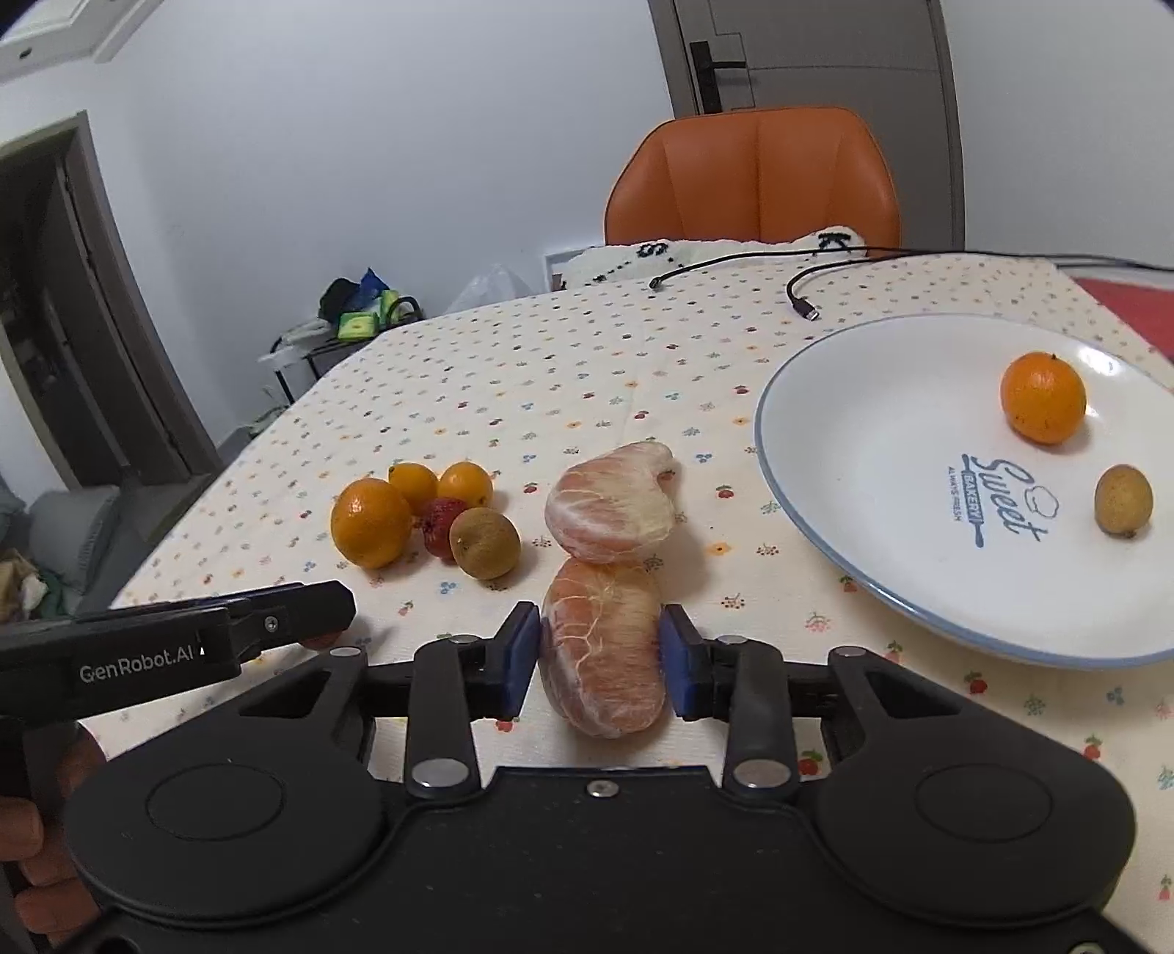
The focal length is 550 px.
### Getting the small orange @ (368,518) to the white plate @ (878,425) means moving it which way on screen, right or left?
Right.

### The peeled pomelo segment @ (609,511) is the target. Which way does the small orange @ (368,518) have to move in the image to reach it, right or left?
Right.

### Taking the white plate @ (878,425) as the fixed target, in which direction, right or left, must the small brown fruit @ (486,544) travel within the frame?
Right.

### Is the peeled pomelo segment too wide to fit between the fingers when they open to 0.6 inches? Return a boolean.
True

